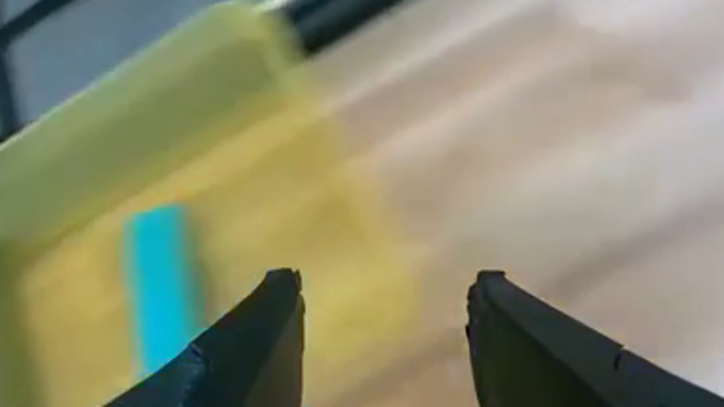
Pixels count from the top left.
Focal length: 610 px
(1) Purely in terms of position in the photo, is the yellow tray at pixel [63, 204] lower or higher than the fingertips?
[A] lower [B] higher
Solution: [B] higher
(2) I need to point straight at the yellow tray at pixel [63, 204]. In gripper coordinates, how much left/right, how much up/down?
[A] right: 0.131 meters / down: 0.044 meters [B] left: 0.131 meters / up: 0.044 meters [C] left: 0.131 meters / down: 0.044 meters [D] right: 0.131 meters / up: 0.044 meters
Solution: [C] left: 0.131 meters / down: 0.044 meters
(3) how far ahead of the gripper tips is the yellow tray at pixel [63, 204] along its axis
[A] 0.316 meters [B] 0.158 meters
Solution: [B] 0.158 meters
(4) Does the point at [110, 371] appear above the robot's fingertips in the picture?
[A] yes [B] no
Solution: [B] no
